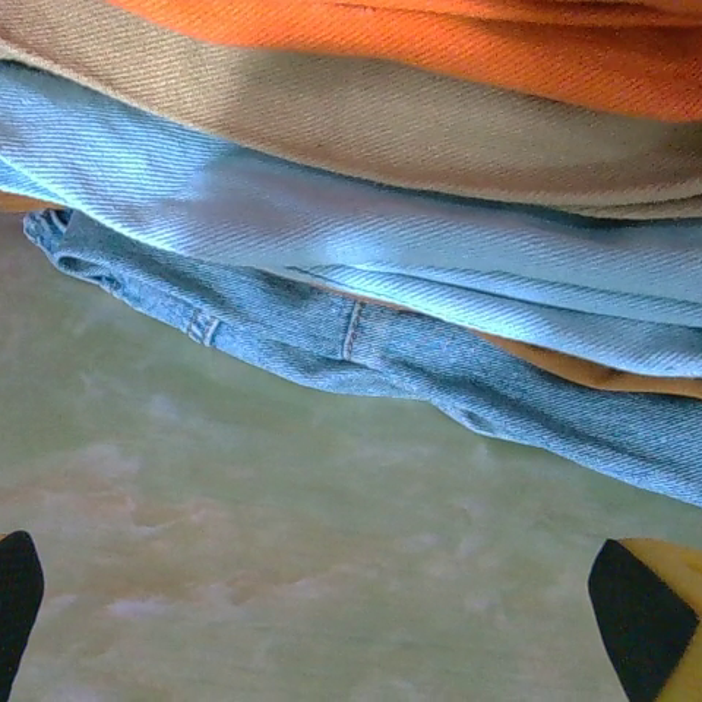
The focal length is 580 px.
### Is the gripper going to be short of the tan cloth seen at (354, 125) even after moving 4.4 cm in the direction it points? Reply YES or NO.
YES

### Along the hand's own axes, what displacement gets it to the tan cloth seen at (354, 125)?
right: 0.8 cm, then up: 5.3 cm, then forward: 7.7 cm

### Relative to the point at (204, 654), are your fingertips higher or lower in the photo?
higher

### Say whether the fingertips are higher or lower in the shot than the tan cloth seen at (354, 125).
lower

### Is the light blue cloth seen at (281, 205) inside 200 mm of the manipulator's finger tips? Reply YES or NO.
YES

